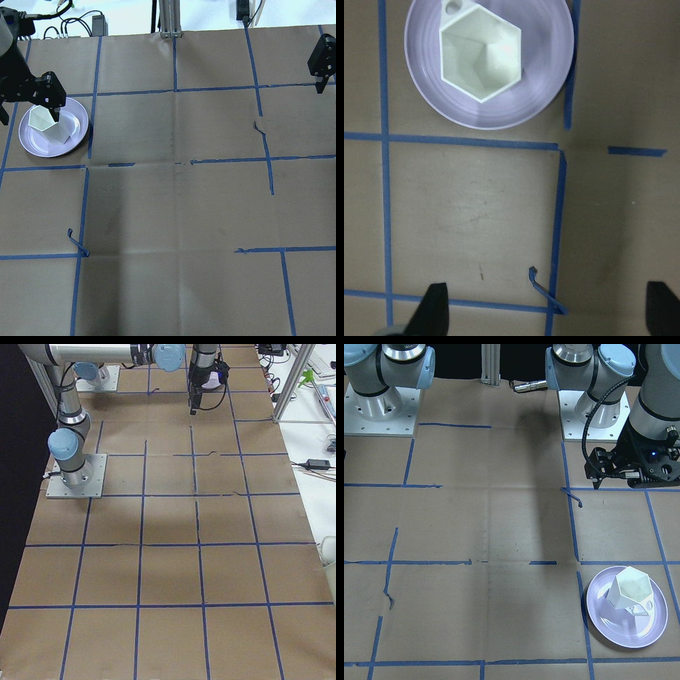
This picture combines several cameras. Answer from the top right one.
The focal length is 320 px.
[INFO] L/R of the cup @ [482, 59] w.r.t. gripper: left
[INFO] forward gap from the fingertips along the approach axis to the cup @ [482, 59] (m): 0.259
[INFO] Vertical gripper aim correction toward the plate @ [542, 87] (wrist cam): up
[INFO] TCP to the plate @ [542, 87] along tool axis (m): 0.252
[INFO] required vertical fingertip shift to the cup @ [482, 59], wrist frame (m): up by 0.167
